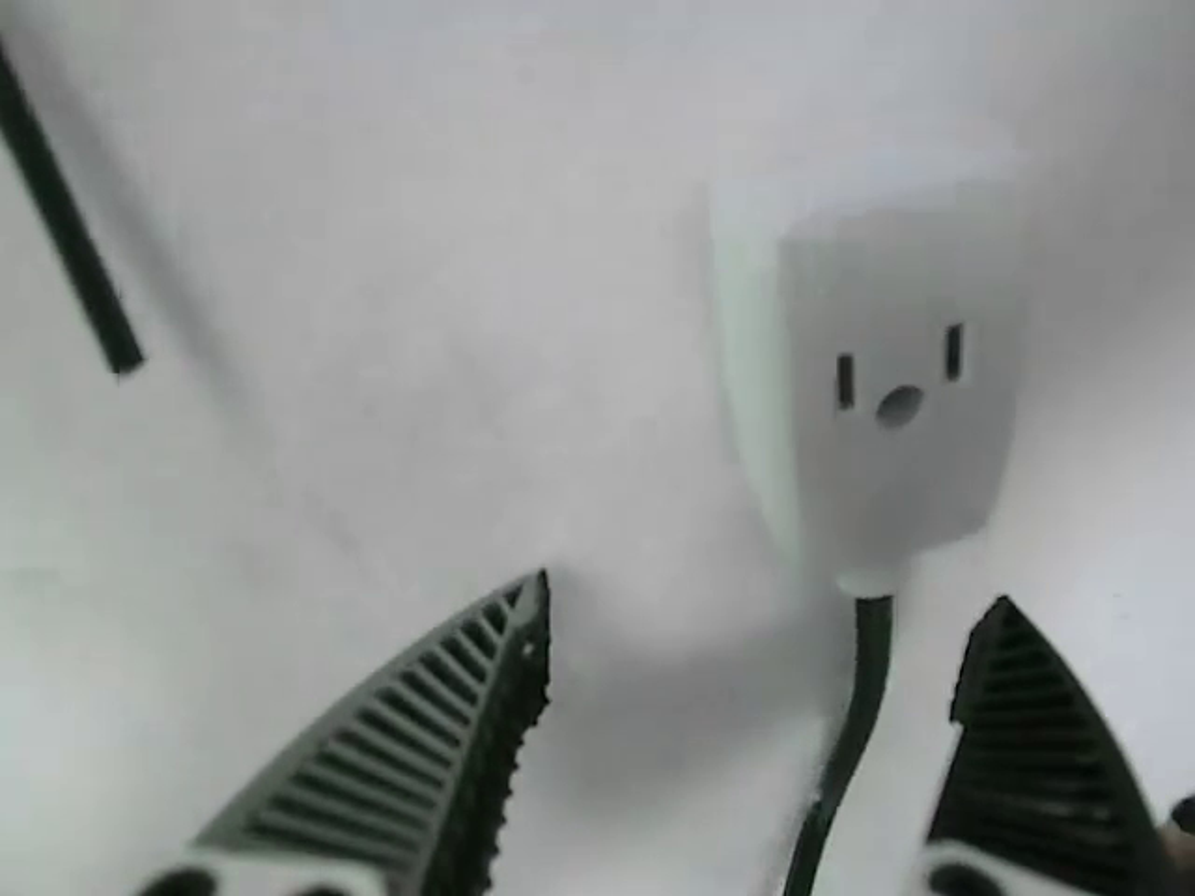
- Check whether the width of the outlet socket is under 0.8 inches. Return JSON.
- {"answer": false}
